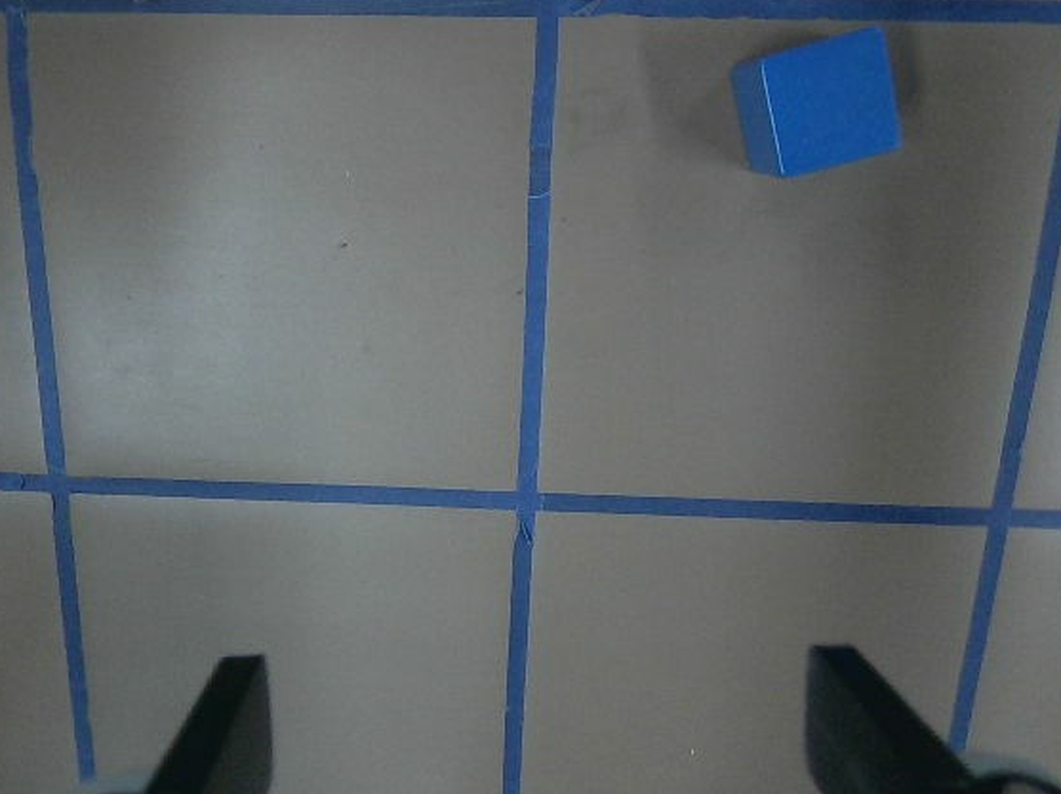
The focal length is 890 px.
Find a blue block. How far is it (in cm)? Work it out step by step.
Location: (816, 103)
Edge pixels: (741, 126), (892, 86)
Size in the image = sqrt((892 - 741)**2 + (126 - 86)**2) = 156 px
Real size ~ 6.2 cm
Depth = focal length * real size / size in the image = 890 * 6.2 / 156 = 35.4 cm
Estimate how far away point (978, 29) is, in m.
0.389
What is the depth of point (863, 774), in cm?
12.4
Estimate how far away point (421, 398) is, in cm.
44.5
